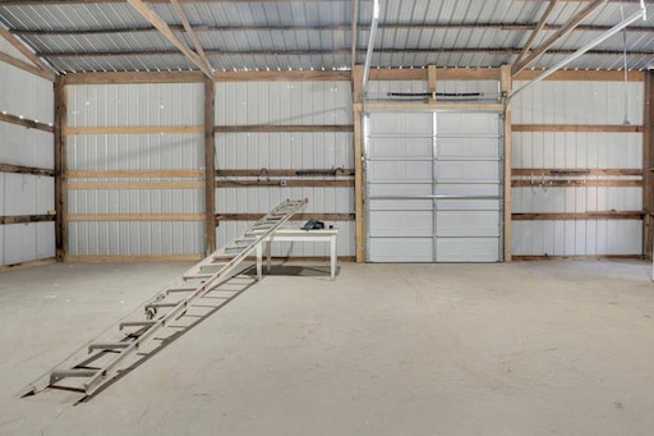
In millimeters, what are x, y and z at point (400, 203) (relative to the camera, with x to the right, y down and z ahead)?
(1963, -377, 10135)

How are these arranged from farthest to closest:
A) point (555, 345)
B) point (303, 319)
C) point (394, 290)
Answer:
point (394, 290)
point (303, 319)
point (555, 345)

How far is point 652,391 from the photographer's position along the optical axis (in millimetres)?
2901

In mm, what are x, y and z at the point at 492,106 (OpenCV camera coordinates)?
(4312, -2892, 9751)

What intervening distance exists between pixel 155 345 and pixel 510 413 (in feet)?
11.4

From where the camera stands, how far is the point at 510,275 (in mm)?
8016

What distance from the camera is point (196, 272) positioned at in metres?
5.86

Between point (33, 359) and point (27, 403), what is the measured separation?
3.40ft

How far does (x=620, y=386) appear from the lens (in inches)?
118

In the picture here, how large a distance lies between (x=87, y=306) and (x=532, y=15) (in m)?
10.3

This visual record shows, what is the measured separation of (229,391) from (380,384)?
1.21 metres

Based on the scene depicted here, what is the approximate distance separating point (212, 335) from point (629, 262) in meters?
10.3

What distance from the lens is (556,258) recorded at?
10.1 metres

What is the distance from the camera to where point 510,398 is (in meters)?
2.90

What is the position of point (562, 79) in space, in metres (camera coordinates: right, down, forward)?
(6.35, -3.71, 9.95)

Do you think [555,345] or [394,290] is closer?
[555,345]

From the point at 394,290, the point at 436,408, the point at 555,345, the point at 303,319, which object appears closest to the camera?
the point at 436,408

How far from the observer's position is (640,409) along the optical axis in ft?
8.72

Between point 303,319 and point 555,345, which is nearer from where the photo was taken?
point 555,345

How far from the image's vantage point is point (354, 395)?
3026mm

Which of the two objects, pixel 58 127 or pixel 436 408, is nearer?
pixel 436 408

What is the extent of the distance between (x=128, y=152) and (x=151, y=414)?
9518 mm

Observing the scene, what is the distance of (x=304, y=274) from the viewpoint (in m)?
8.51
